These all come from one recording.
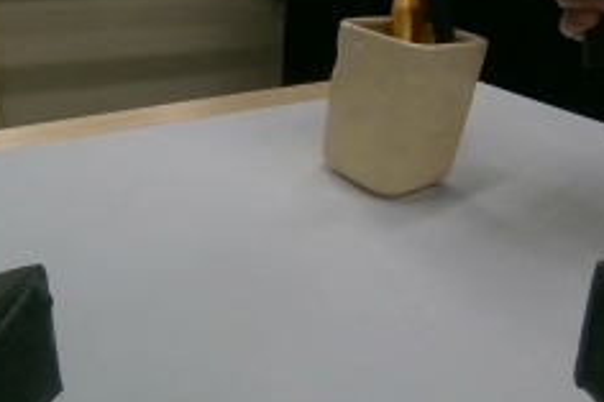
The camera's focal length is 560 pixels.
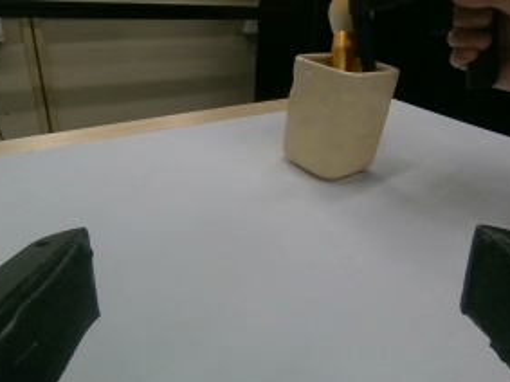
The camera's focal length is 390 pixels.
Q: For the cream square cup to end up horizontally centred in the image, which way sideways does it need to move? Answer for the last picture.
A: left
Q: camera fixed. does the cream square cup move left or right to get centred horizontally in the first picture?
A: left
